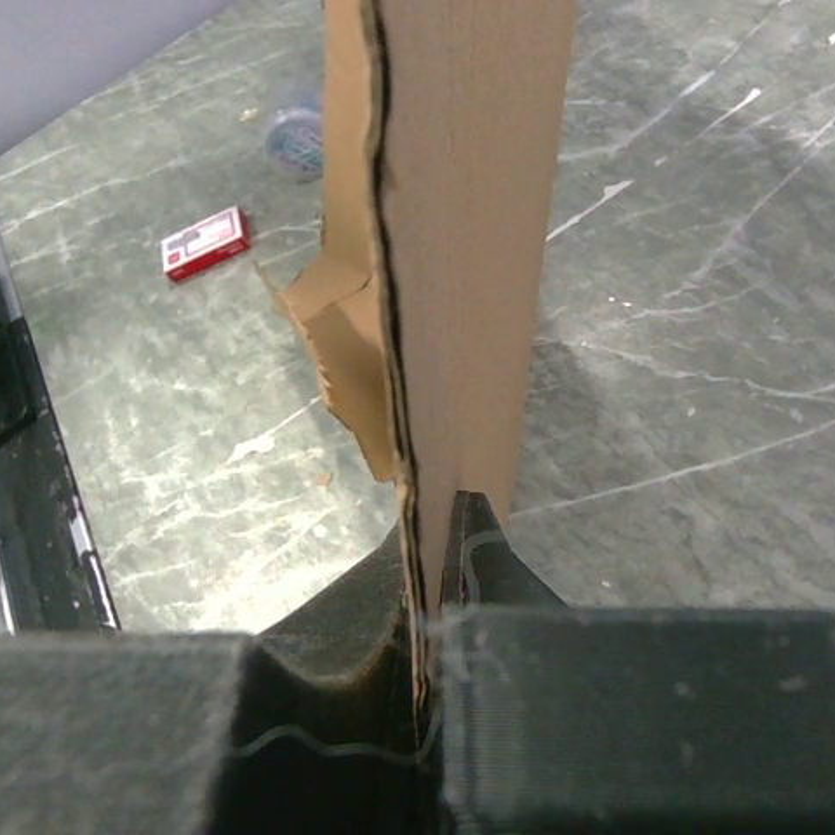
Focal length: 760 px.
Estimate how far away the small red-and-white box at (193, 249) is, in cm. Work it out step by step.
Physical size ≈ 7.3 cm
Edge pixels: (162, 264), (246, 225)
Size in the image = √((246 - 162)² + (264 - 225)²) = 93 px
Distance from the camera = focal length · physical size / size in the image = 760 · 7.3 / 93 = 59.7 cm
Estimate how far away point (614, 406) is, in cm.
43.4
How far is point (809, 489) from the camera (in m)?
0.383
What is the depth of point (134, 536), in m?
0.484
